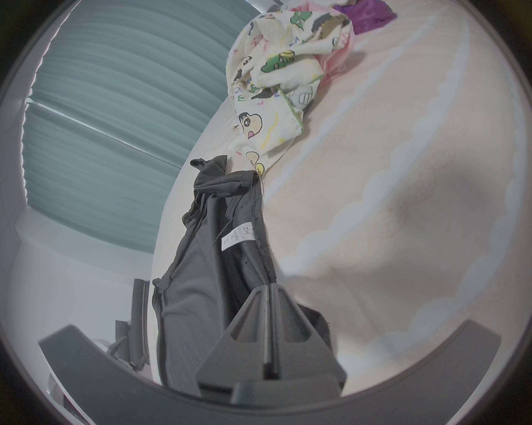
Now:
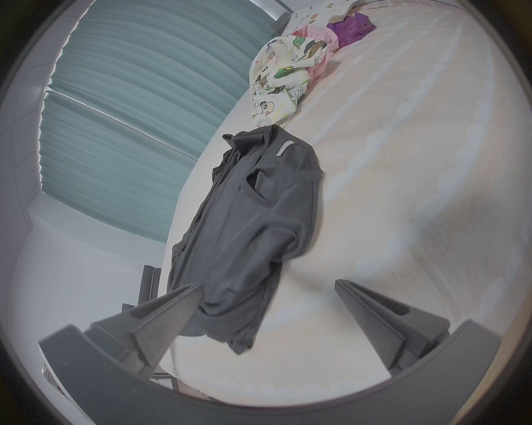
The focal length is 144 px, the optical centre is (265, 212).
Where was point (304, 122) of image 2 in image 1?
[318, 162]
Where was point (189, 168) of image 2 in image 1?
[174, 176]
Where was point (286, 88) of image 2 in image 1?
[282, 89]
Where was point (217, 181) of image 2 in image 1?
[188, 226]
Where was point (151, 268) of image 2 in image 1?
[142, 281]
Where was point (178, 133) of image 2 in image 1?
[159, 139]
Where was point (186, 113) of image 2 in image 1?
[168, 117]
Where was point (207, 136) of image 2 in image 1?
[192, 142]
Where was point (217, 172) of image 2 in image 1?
[187, 215]
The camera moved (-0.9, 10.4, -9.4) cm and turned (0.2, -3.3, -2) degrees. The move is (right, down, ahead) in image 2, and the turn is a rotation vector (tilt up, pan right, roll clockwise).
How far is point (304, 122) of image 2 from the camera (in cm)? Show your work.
Same point in image 1: (318, 162)
Lens distortion: too large to triangulate
Depth ≈ 20.2 cm
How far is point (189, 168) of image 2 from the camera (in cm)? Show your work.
Same point in image 1: (174, 176)
Lens distortion: too large to triangulate
Depth ≈ 153.7 cm
